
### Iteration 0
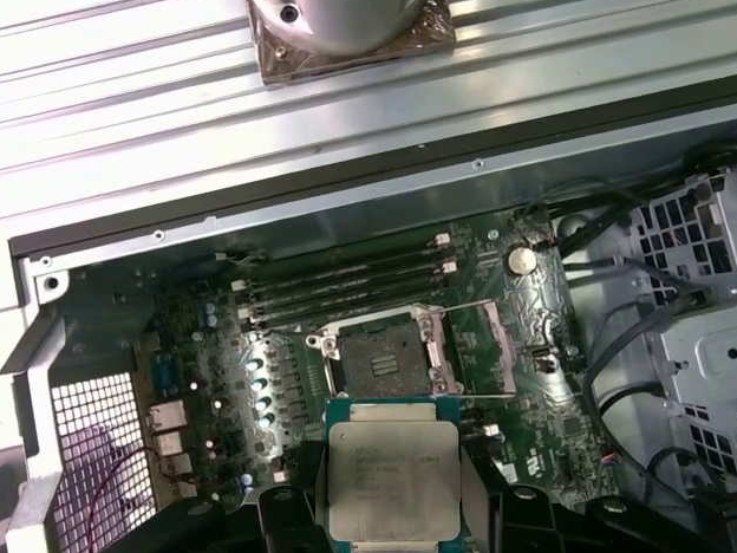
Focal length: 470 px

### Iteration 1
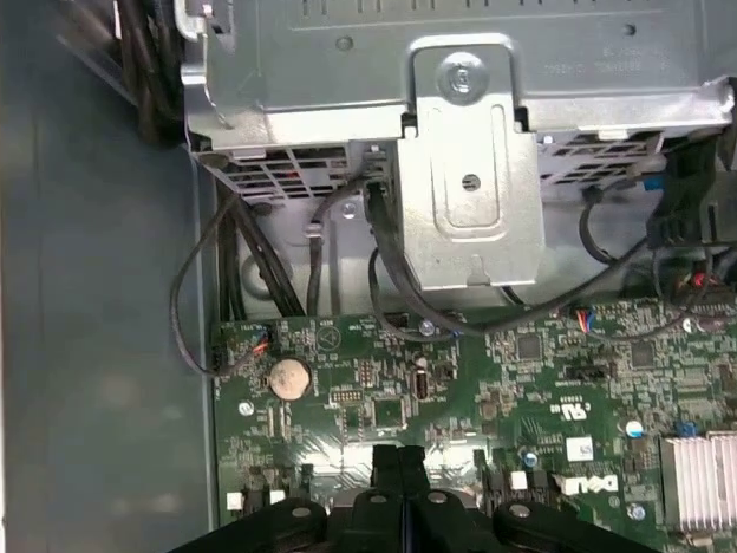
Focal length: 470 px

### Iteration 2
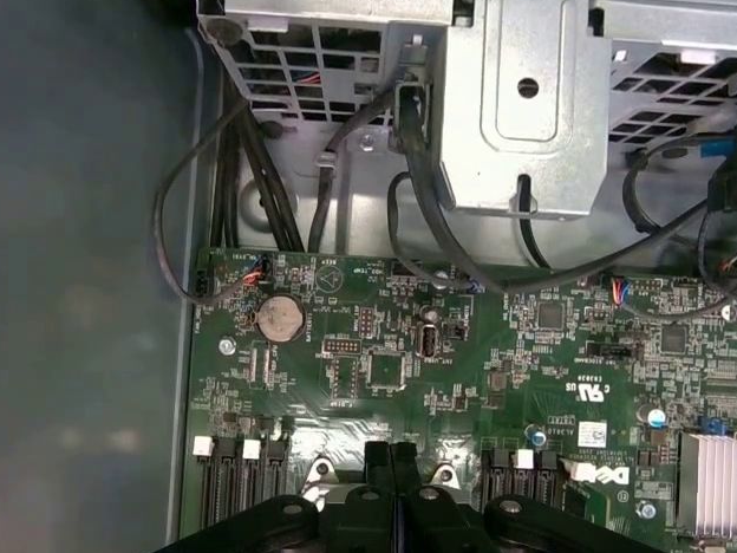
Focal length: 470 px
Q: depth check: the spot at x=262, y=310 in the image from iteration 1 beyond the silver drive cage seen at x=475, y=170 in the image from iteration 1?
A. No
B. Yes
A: B. Yes
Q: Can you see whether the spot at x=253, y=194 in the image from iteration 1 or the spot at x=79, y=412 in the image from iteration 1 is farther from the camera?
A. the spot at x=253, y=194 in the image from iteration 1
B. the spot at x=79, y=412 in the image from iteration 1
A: A. the spot at x=253, y=194 in the image from iteration 1
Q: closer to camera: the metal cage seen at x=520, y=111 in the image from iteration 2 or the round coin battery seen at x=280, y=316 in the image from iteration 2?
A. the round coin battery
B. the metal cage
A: B. the metal cage
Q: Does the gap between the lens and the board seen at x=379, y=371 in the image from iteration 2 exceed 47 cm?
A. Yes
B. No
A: B. No
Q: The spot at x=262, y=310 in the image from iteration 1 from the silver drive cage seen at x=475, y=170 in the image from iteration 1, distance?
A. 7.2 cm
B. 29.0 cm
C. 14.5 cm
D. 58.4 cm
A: C. 14.5 cm
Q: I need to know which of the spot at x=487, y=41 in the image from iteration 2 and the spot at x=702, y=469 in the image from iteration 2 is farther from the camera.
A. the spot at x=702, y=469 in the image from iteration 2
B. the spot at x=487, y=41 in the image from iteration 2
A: A. the spot at x=702, y=469 in the image from iteration 2
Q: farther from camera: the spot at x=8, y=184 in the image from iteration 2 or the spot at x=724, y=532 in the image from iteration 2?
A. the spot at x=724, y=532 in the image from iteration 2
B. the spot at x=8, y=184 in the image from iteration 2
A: A. the spot at x=724, y=532 in the image from iteration 2
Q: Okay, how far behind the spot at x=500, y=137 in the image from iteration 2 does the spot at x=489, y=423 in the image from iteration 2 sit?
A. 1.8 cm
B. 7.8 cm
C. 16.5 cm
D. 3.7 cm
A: B. 7.8 cm
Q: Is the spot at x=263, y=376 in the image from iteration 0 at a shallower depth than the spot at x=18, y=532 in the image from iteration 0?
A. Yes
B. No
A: B. No
